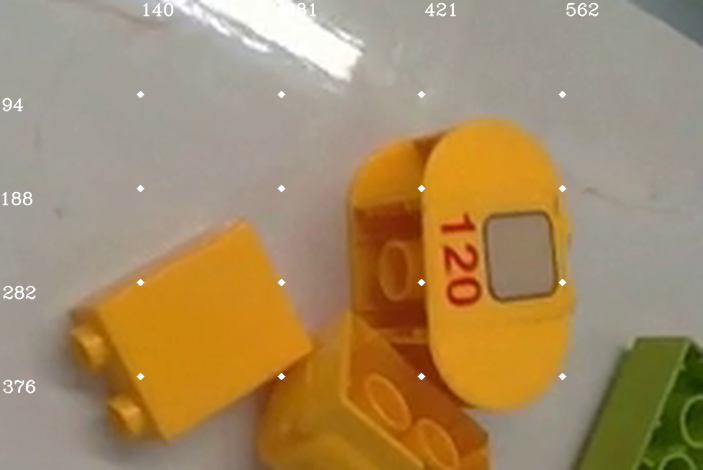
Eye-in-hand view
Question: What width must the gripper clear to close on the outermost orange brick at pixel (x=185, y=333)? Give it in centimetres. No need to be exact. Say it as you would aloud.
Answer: four centimetres

